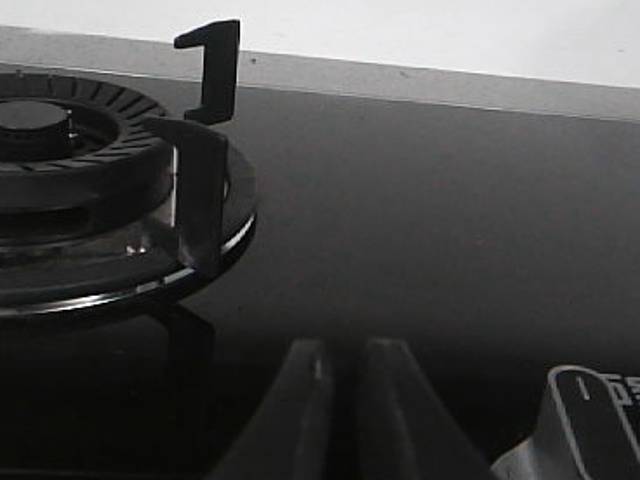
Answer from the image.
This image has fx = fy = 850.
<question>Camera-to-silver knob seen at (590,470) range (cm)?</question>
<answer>18.0</answer>
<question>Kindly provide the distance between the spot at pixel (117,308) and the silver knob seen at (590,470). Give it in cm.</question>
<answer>16.7</answer>
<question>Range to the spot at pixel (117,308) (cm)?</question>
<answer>29.0</answer>
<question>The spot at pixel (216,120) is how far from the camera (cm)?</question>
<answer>40.8</answer>
